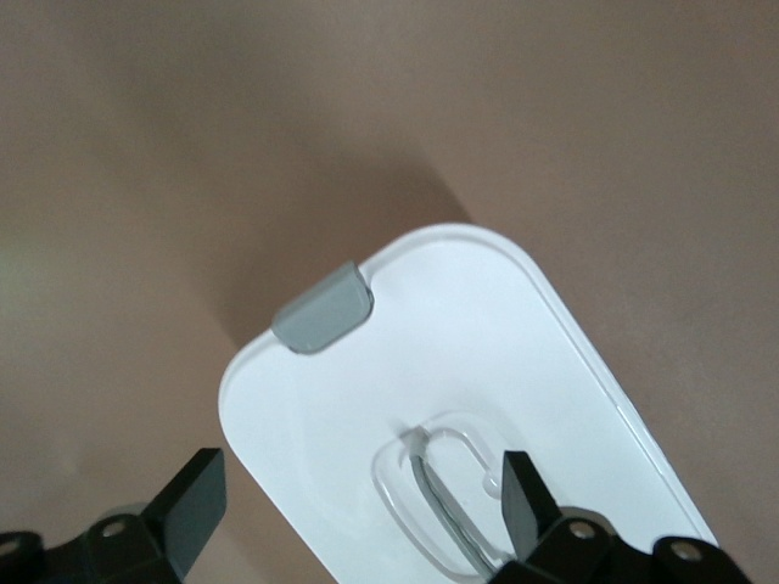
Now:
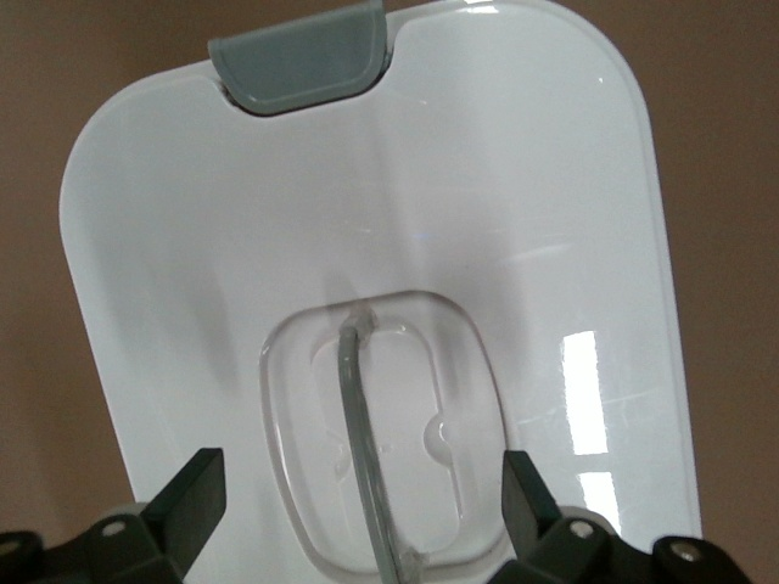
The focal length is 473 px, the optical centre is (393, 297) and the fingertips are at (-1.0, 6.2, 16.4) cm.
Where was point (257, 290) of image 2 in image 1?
[354, 442]
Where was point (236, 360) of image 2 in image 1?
[358, 481]
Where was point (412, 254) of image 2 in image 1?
[433, 395]
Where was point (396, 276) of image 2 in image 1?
[428, 409]
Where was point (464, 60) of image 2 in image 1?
[415, 282]
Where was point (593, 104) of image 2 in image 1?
[502, 286]
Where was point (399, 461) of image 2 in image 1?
[476, 507]
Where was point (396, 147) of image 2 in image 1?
[398, 341]
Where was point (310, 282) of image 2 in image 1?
[382, 429]
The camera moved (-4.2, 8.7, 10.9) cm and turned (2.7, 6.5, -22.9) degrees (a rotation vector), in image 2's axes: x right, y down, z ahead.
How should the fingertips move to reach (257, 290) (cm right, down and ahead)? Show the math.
Match in image 1: (354, 442)
Lens distortion: small
Corrected for the turn = (354, 442) rotated by (-2.7, -6.5, 22.9) degrees = (239, 431)
Disparity in y = 431 - 290 = 141 px
Pixels from centre = 431 - 297 = 134 px
Depth = (focal length * move down - pixels from centre * move ahead) / disparity = (473 * 8.7 - 134 * 10.9) / 141 = (4115.1 - 1460.6) / 141 = 2654.5 / 141 = 18.8 cm
Right of the camera = (x - centre x) * depth / focal length = (257 - 393) * 18.8 / 473 = -5.4 cm
Down from the camera = (y - centre y) * depth / focal length = (290 - 297) * 18.8 / 473 = -0.3 cm
From the fingertips = (right, down, depth) - fingertips = (-5.4, -0.3, 18.8) - (-1.0, 6.2, 16.4) = (-4.4, -6.5, 2.4) cm
Between the fingers? no
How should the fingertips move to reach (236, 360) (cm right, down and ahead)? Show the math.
Match in image 1: (358, 481)
Lens distortion: small
Corrected for the turn = (358, 481) rotated by (-2.7, -6.5, 22.9) degrees = (227, 471)
Disparity in y = 471 - 360 = 111 px
Pixels from centre = 471 - 297 = 174 px
Depth = (focal length * move down - pixels from centre * move ahead) / disparity = (473 * 8.7 - 174 * 10.9) / 111 = (4115.1 - 1896.6) / 111 = 2218.5 / 111 = 20.0 cm
Right of the camera = (x - centre x) * depth / focal length = (236 - 393) * 20.0 / 473 = -6.6 cm
Down from the camera = (y - centre y) * depth / focal length = (360 - 297) * 20.0 / 473 = 2.7 cm
From the fingertips = (right, down, depth) - fingertips = (-6.6, 2.7, 20.0) - (-1.0, 6.2, 16.4) = (-5.6, -3.5, 3.6) cm
Between the fingers? no
